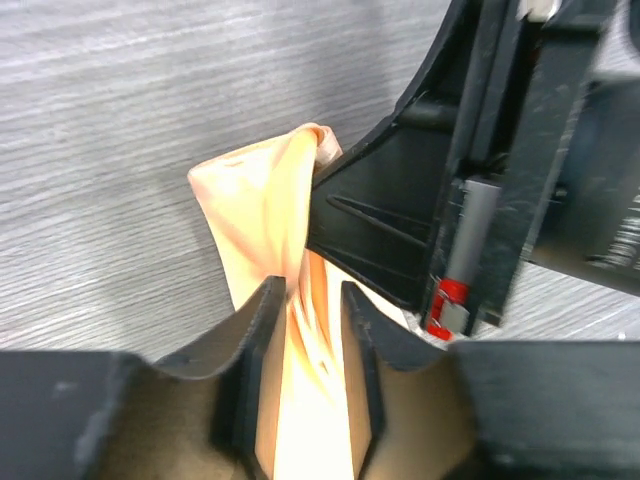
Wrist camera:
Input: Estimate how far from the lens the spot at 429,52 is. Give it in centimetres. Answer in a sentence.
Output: The distance from the camera to the spot at 429,52 is 10.7 centimetres.
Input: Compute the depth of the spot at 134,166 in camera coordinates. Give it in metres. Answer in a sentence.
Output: From the viewpoint of this photo, the spot at 134,166 is 0.172 metres away.
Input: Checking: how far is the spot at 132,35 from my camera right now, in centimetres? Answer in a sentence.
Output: The camera sees the spot at 132,35 at a depth of 17.0 centimetres.
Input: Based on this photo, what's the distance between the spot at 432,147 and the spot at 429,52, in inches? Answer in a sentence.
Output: A straight line from the spot at 432,147 to the spot at 429,52 would be 1.1 inches long.
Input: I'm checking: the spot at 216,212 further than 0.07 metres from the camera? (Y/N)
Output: Y.
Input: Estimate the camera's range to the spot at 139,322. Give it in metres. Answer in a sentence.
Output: From the viewpoint of this photo, the spot at 139,322 is 0.175 metres away.
